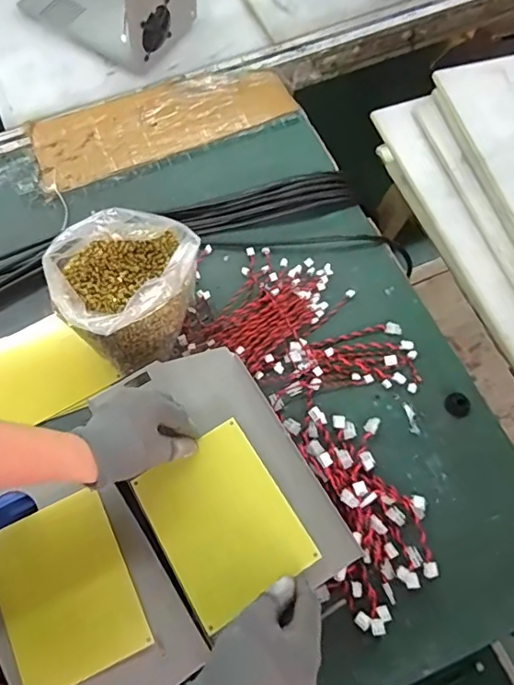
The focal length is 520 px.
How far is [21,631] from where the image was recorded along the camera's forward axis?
0.498m

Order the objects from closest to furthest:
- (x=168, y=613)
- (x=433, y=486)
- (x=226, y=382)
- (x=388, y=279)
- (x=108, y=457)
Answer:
(x=108, y=457)
(x=168, y=613)
(x=226, y=382)
(x=433, y=486)
(x=388, y=279)

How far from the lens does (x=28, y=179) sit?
2.368ft

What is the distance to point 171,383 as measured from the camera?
1.905 ft

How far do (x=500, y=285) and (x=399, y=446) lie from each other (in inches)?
9.04

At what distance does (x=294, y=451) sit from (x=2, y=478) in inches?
11.80

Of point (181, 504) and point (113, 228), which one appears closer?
point (181, 504)

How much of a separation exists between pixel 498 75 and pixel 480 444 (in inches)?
19.23

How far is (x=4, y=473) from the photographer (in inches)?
16.47

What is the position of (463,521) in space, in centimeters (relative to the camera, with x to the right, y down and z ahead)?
(23.3, 20.3, 65.5)

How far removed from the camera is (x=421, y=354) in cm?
69.9

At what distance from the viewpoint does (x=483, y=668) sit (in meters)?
0.967

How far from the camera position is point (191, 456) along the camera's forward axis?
21.42 inches

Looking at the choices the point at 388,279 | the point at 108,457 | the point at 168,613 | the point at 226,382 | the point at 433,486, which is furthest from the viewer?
the point at 388,279

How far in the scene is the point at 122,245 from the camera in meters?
0.606

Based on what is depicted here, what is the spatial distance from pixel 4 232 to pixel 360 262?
1.679 ft

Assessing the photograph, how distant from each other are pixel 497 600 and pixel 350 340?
32.1 centimetres

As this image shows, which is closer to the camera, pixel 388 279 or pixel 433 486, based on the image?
pixel 433 486

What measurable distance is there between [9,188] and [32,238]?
97mm

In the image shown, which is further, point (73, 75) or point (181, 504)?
point (73, 75)

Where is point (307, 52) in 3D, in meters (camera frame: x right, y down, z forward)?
(0.082, -0.484, 0.841)

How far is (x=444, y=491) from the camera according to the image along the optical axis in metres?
0.657

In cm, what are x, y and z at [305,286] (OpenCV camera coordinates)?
(6.2, -7.8, 70.7)
